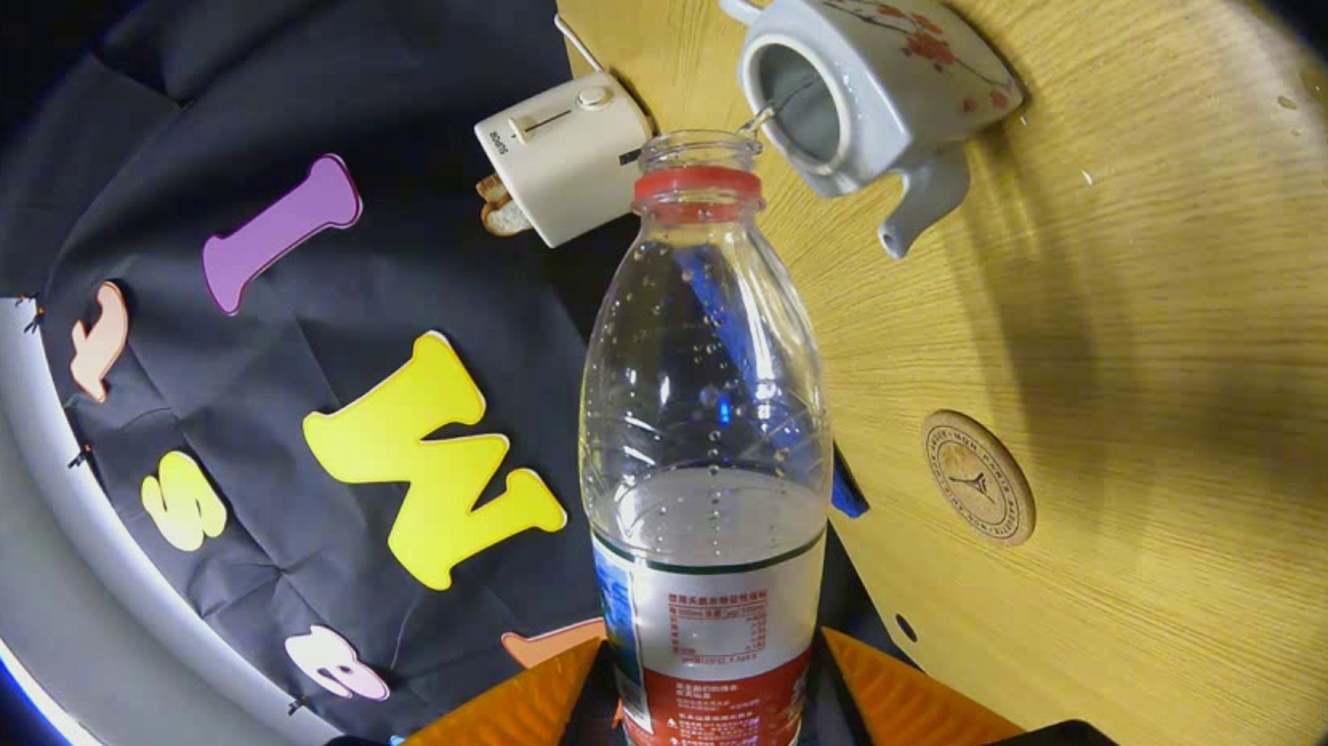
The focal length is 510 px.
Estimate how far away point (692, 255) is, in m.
0.101
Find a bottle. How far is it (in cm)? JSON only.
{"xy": [700, 429], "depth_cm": 9.6}
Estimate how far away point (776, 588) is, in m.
0.101
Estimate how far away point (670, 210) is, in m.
0.102
